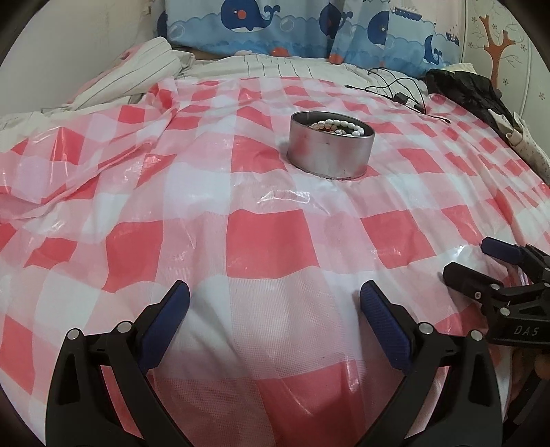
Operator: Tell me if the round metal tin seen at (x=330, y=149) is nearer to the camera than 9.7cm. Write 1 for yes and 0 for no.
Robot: 0
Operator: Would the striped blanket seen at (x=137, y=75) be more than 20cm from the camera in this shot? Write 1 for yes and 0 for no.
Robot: 1
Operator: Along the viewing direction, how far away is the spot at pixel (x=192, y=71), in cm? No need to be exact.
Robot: About 63cm from the camera.
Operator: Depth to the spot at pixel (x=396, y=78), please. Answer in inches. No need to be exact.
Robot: Looks like 27in.
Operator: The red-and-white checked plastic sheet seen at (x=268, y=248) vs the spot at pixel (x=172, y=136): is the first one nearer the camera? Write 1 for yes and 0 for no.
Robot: 1
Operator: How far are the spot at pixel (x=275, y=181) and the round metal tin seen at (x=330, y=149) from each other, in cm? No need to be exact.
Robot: Roughly 7cm in a straight line.
